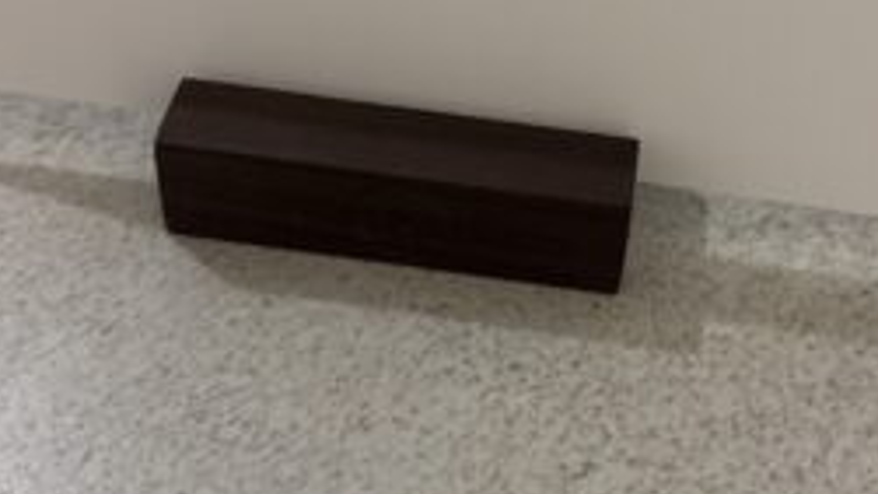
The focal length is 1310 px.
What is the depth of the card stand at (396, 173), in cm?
16.1
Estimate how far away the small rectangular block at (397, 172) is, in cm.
16.1
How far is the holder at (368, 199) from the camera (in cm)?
16.1
